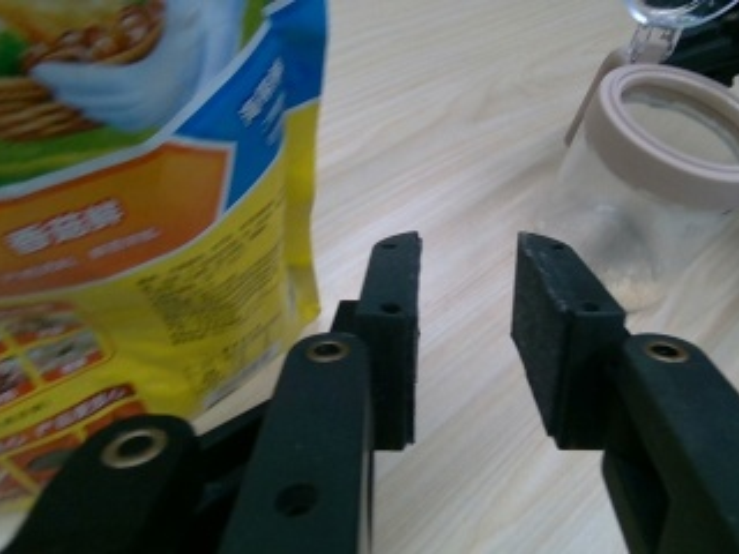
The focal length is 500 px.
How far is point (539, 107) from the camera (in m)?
0.361
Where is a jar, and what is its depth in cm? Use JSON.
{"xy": [673, 158], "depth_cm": 18.5}
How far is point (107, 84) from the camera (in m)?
0.083
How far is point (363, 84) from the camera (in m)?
0.340
